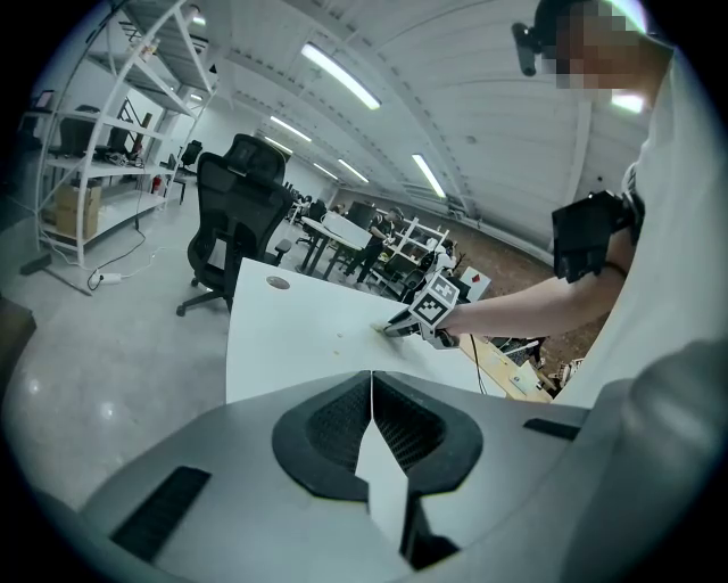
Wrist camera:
Is point <375, 272> or is point <411, 435> the farther one from the camera? Use a full sentence. Looking at point <375, 272> and point <411, 435>, the one further back is point <375, 272>.
Would you say point <385, 178> sits under 2.7 m away from the camera? Return a boolean. False
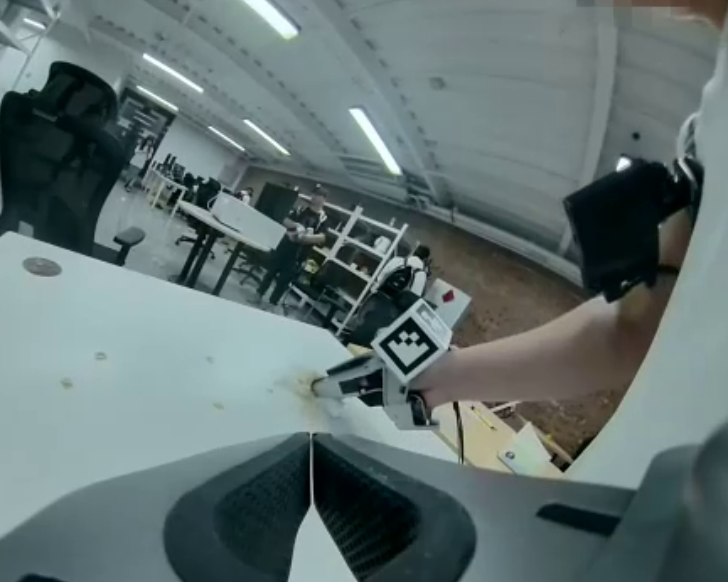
Is point <396, 215> or is point <449, 134> the farther one from the camera? Use a full sentence. Looking at point <396, 215> and point <449, 134>, the one further back is point <396, 215>.
Would you say point <332, 164> sits under 2.9 m away from the camera? Return a boolean. False
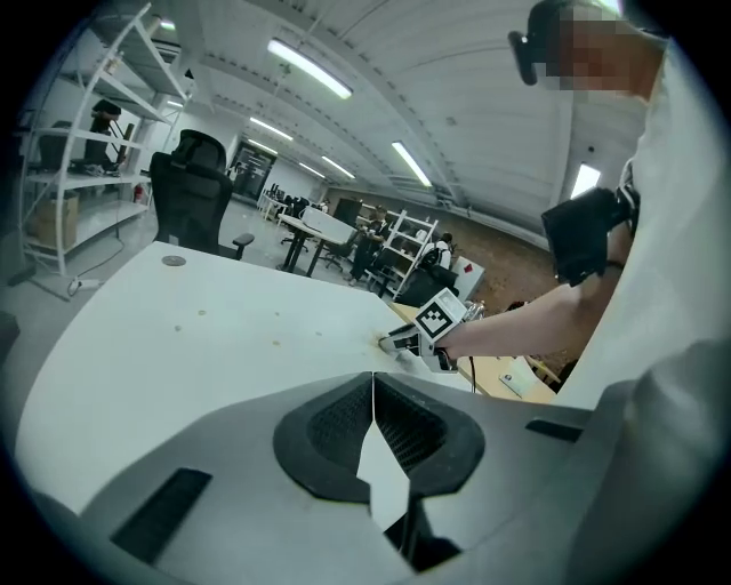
Is point <392, 159> or is point <384, 185> the farther one from the camera? Use a full sentence. Looking at point <392, 159> and point <384, 185>, the one further back is point <384, 185>.
Would you say point <288, 271> sits under 1 m away from the camera? Return a boolean. False
